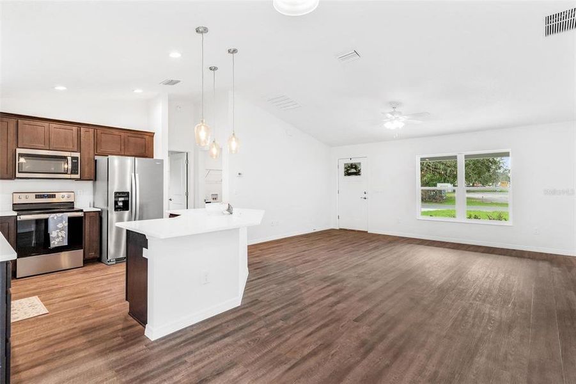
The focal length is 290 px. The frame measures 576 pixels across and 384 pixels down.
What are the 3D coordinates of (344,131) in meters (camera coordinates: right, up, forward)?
(1.44, 1.55, 7.48)

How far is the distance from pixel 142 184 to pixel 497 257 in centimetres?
662

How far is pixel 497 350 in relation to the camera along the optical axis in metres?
2.37

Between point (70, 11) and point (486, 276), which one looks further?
point (486, 276)

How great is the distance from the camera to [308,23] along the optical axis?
3334 millimetres

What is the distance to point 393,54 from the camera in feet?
12.7

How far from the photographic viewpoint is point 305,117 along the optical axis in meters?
6.92

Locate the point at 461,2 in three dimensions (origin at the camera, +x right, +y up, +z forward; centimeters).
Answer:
(168, 183, 283)

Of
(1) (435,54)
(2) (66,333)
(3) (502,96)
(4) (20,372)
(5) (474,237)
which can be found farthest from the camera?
(5) (474,237)

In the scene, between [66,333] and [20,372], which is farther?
[66,333]

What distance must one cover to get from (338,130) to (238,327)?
18.9 feet

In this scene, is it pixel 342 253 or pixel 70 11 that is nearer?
pixel 70 11

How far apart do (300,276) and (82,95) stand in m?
4.69

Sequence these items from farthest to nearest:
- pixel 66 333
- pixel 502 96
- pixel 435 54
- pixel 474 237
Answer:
pixel 474 237
pixel 502 96
pixel 435 54
pixel 66 333

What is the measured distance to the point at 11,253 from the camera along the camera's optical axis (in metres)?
1.71

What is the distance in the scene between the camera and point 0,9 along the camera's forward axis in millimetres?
2484

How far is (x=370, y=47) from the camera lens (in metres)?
3.79

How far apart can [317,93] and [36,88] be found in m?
4.45

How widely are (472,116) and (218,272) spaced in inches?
216

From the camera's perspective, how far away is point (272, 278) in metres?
4.13

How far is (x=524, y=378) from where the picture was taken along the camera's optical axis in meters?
2.03

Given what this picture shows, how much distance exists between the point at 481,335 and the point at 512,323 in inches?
19.2

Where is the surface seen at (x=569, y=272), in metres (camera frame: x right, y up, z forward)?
(4.28, -1.23, 4.45)
